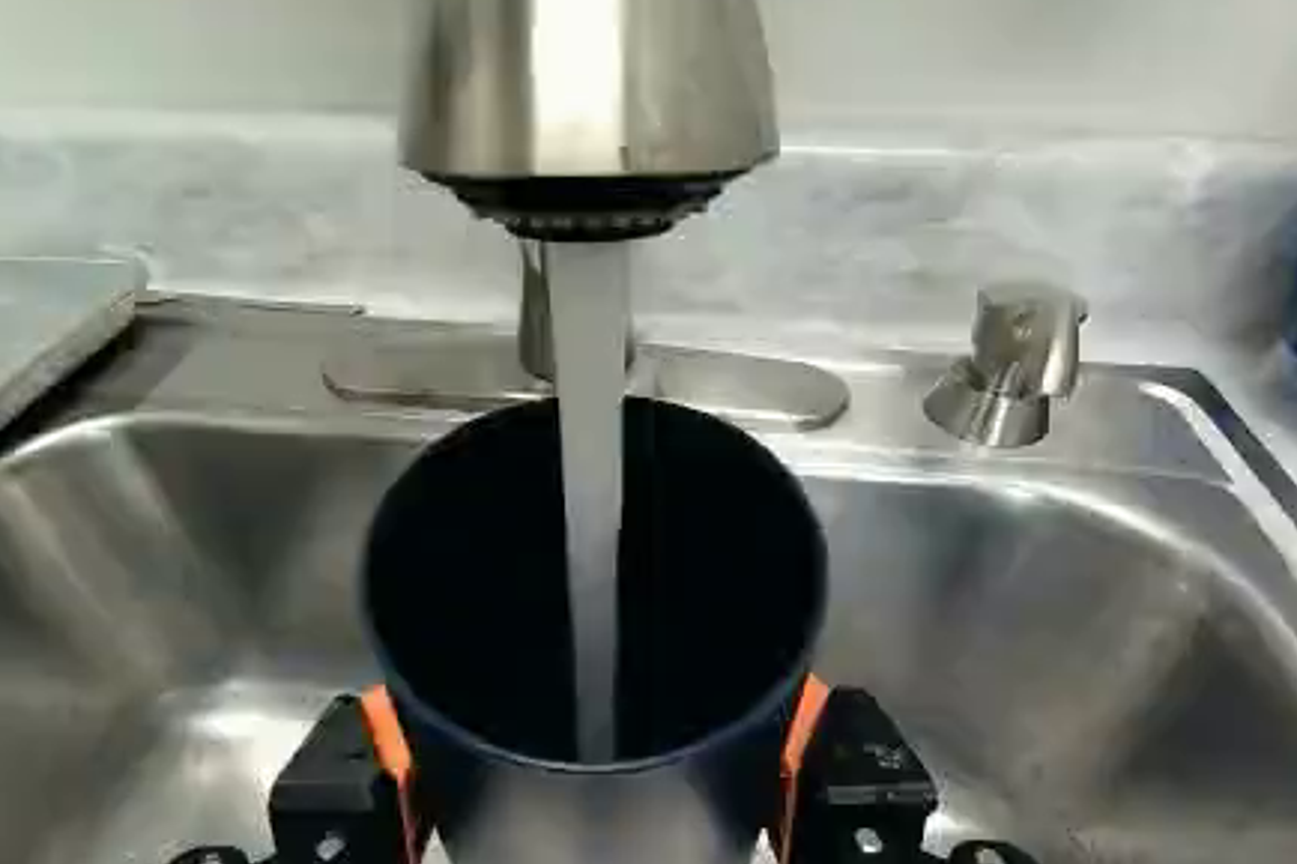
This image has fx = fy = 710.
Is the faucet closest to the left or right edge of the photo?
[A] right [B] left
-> A
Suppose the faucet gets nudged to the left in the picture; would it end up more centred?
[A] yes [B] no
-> A
